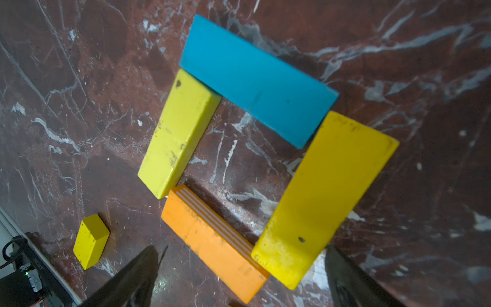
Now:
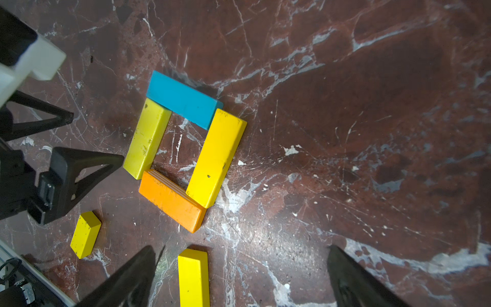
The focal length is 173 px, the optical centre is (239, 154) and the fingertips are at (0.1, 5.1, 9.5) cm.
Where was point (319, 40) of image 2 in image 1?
out of view
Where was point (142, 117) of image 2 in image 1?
[170, 102]
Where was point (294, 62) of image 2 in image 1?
out of view
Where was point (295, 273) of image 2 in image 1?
out of view
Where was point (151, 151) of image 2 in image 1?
[182, 161]
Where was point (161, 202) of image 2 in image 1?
[195, 244]
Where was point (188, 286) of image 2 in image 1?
out of view
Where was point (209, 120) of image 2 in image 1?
[311, 134]
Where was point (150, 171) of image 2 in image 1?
[179, 190]
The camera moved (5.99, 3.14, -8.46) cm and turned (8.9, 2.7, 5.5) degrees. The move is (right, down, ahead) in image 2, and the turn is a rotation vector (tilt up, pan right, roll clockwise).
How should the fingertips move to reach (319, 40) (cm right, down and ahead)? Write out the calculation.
Same point in image 1: out of view, so can't triangulate
Depth ≈ 14.6 cm
Right of the camera ≈ 6.7 cm
Down from the camera ≈ -9.0 cm
Offset = (right, down, depth) − fingertips = (6.7, -9.0, 14.6) − (0.1, 5.1, 9.5) = (6.6, -14.1, 5.1) cm
If I closed now, would that point be between the fingertips? no
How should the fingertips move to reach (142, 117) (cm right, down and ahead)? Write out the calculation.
Same point in image 1: (170, 102)
Lens distortion: small
With the camera's turn undone = (170, 102) rotated by (-8.9, -2.7, -5.5) degrees = (159, 136)
Parallax in y = 136 − 117 = 19 px
Pixels from centre = 136 − 154 = -18 px
Depth = (focal length × move down − pixels from centre × move ahead) ÷ parallax = (173 × 3.14 − (-18) × (-8.46)) ÷ 19 = (543.22 − 152.28) ÷ 19 = 390.94 ÷ 19 = 20.6 cm
Right of the camera ≈ -11.6 cm
Down from the camera ≈ -4.1 cm
Offset = (right, down, depth) − fingertips = (-11.6, -4.1, 20.6) − (0.1, 5.1, 9.5) = (-11.7, -9.2, 11.1) cm
If I closed now, would that point be between the fingertips? no
